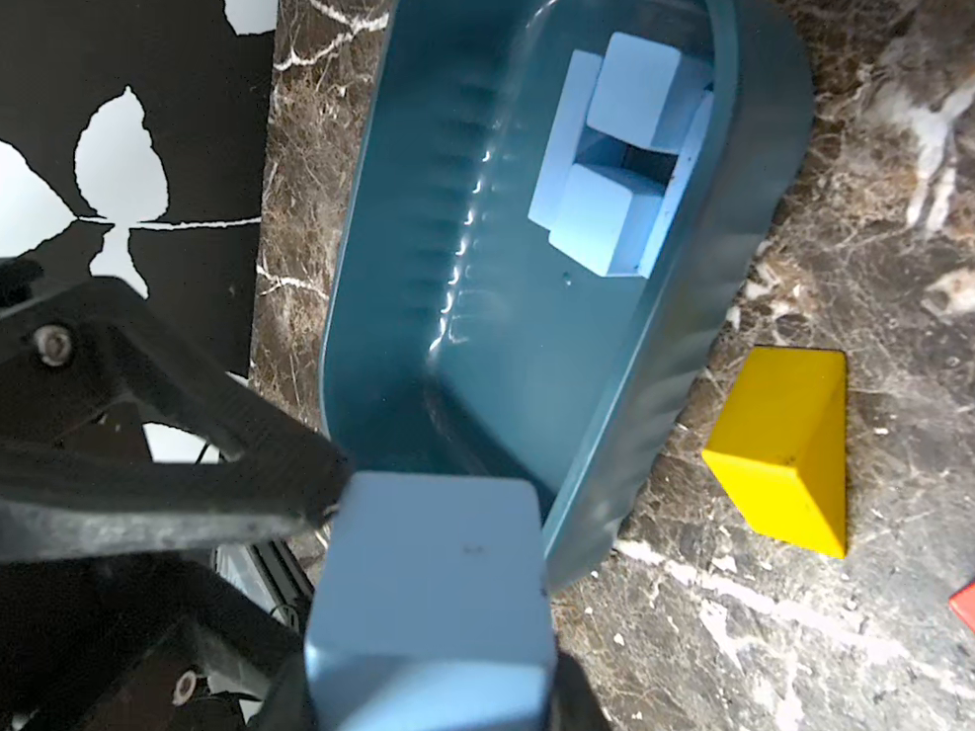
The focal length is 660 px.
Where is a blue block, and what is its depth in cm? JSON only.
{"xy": [431, 648], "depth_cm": 7.9}
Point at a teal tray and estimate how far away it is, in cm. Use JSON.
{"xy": [517, 365], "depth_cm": 31.0}
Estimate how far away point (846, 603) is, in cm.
19.9
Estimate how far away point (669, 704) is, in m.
0.252
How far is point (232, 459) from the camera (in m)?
0.104
